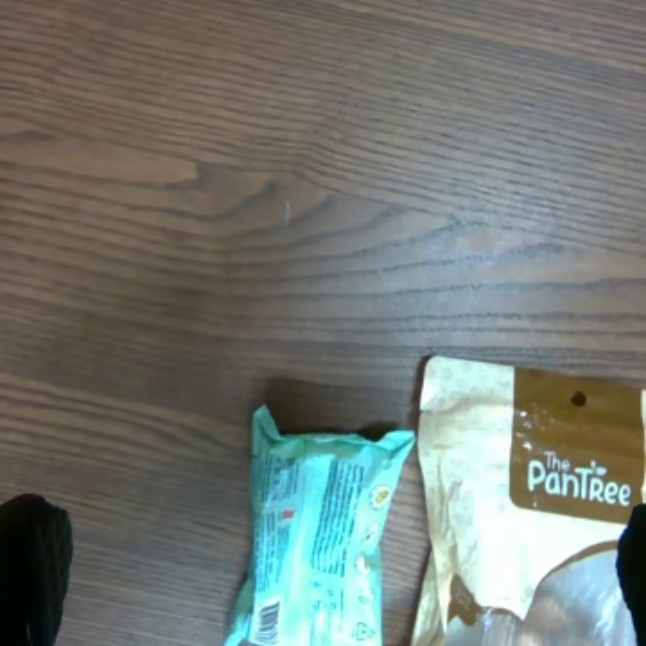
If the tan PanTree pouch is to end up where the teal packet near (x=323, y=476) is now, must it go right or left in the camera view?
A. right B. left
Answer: B
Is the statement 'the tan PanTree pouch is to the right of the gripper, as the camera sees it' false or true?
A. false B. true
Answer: B
